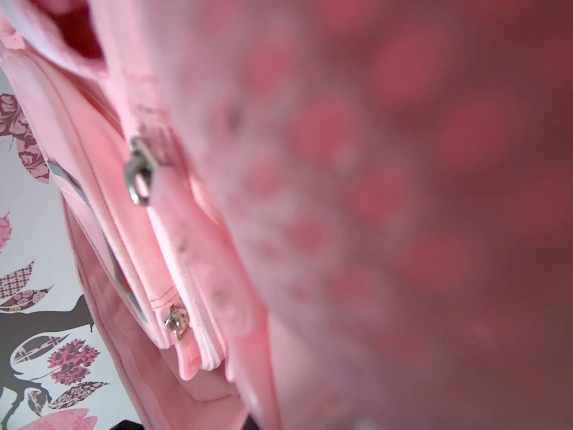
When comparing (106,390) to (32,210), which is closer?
(32,210)

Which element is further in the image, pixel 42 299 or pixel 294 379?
pixel 42 299

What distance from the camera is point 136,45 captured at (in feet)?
0.201

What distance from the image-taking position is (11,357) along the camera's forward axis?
19.19 inches

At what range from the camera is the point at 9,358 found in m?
0.486

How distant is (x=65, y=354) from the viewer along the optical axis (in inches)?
20.82

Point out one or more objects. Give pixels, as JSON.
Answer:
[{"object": "zipper slider", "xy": [140, 170]}]

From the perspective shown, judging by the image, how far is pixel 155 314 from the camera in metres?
0.141

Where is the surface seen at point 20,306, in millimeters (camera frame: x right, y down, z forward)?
(-525, 169, 493)

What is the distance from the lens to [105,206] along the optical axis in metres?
0.115

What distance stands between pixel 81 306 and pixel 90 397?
0.621ft

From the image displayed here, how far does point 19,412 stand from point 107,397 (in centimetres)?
14.0

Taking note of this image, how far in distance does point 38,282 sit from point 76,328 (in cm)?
11.6

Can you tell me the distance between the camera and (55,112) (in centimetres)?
10.1

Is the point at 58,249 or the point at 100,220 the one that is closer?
the point at 100,220

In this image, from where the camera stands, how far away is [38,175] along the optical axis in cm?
50.9

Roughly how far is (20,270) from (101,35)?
66.2cm

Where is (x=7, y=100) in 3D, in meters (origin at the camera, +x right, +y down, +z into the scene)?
(-0.552, -0.211, 0.484)
